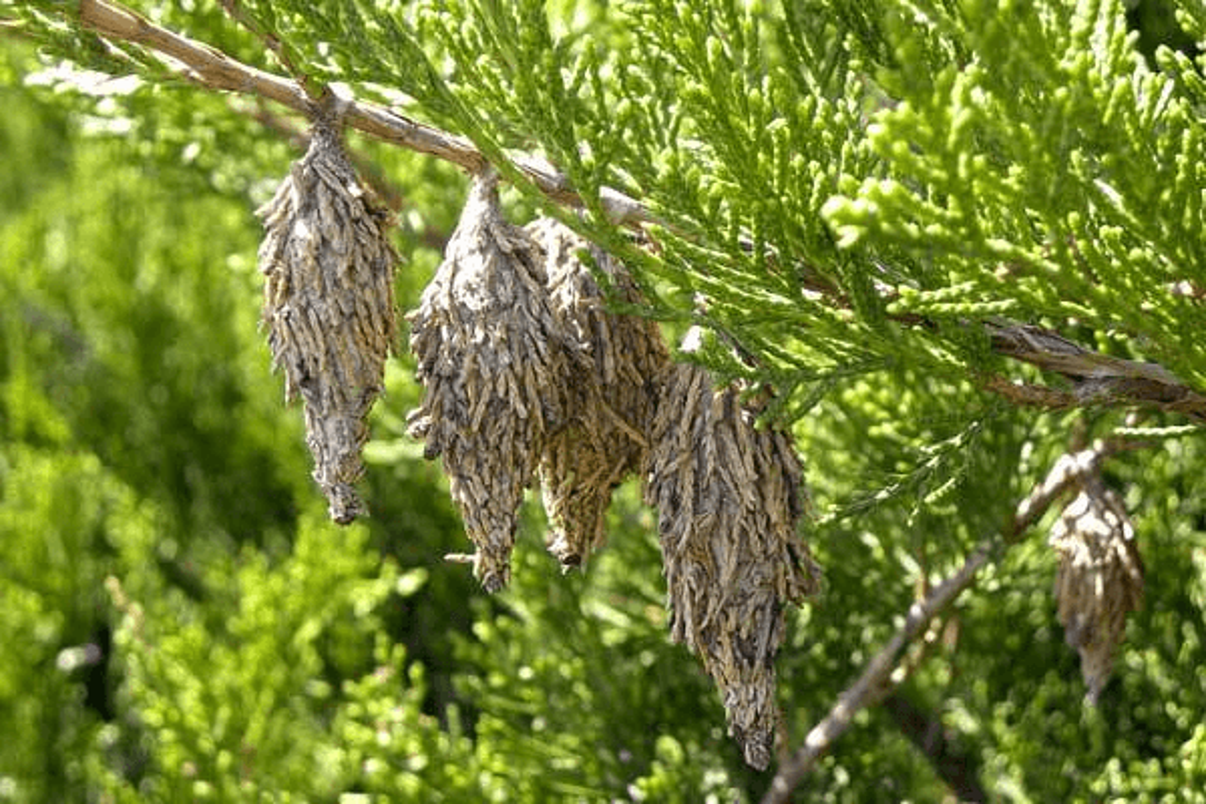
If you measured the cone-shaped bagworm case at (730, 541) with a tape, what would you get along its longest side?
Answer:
4.4 centimetres
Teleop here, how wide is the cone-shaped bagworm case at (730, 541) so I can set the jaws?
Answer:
1.5 centimetres
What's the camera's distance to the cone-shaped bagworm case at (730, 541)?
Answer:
24.0 centimetres
